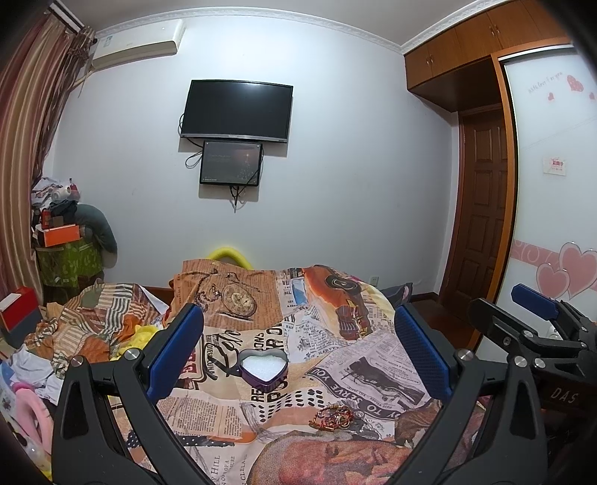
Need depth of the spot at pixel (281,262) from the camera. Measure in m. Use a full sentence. The distance between the lens and the spot at pixel (281,262) is 1.67 meters.
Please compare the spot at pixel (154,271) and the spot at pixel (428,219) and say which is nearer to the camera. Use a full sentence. When the spot at pixel (154,271) and the spot at pixel (428,219) are compared by distance to the camera, the closer is the spot at pixel (154,271).
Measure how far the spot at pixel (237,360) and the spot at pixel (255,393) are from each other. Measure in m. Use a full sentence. The spot at pixel (237,360) and the spot at pixel (255,393) sit about 0.08 meters from each other.
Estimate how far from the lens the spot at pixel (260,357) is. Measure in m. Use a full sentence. From where the picture was taken, the spot at pixel (260,357) is about 0.43 meters away.
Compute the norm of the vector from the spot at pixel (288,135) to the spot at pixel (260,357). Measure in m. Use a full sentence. The segment joining the spot at pixel (288,135) and the spot at pixel (260,357) has a length of 1.44 meters.
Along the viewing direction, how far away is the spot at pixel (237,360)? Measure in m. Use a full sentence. The depth of the spot at pixel (237,360) is 0.40 meters.
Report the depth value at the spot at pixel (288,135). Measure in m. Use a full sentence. The depth of the spot at pixel (288,135) is 1.49 meters.
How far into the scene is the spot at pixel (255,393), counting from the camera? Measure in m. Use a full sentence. The z-distance from the camera to the spot at pixel (255,393) is 0.35 meters.
